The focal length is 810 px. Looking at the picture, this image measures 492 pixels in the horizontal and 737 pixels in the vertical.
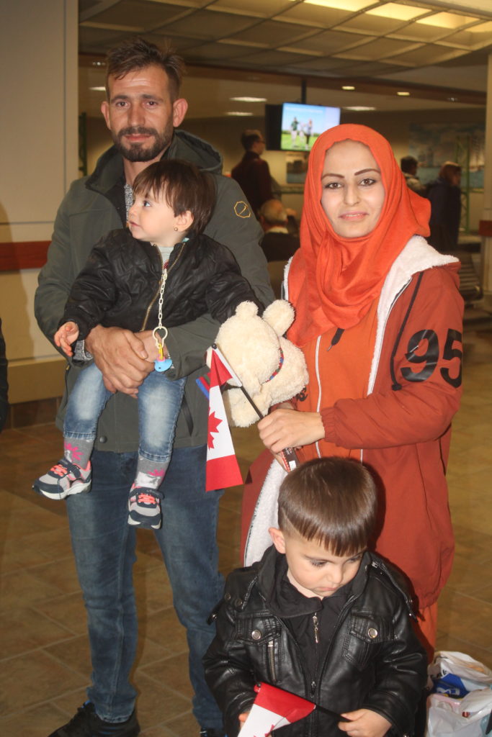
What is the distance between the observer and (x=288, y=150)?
11.7m

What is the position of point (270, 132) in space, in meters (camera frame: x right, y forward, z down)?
(0.36, 11.84, -3.45)

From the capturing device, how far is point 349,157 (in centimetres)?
189

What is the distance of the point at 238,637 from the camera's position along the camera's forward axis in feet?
5.64

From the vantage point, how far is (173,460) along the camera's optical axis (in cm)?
217

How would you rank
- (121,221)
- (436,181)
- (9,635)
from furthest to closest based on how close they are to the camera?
(436,181)
(9,635)
(121,221)

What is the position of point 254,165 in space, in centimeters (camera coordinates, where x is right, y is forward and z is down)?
(10, 984, -247)

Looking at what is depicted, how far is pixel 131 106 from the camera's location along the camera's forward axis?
2.15 m

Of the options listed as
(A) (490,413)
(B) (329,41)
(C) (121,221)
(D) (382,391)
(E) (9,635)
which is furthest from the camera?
(B) (329,41)

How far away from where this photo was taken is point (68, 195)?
7.49ft

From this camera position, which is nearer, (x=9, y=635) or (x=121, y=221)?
(x=121, y=221)

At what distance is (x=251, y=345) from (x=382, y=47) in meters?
8.72

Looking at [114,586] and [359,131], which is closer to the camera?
[359,131]

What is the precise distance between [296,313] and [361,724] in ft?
3.20

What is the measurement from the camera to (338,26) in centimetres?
838

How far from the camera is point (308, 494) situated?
65.6 inches

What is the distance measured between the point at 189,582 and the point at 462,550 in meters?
2.18

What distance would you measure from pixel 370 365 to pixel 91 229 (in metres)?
0.88

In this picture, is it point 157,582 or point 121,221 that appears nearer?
point 121,221

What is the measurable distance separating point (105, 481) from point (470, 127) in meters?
22.4

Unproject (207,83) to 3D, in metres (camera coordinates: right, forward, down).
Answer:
(-0.61, 13.05, -4.57)

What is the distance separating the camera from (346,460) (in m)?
1.73

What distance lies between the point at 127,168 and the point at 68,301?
448mm
